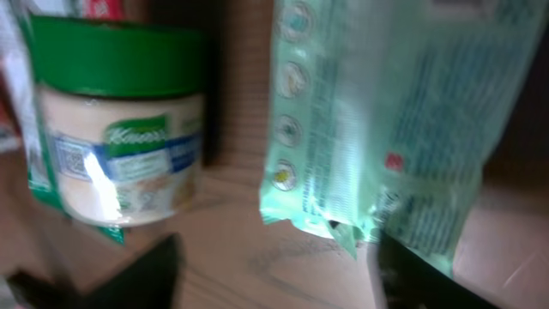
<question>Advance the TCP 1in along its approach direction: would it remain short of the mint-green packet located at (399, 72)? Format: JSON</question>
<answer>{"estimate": false}</answer>
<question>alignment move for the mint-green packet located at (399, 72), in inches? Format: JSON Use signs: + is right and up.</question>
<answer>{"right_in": 1.4, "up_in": 2.3}</answer>
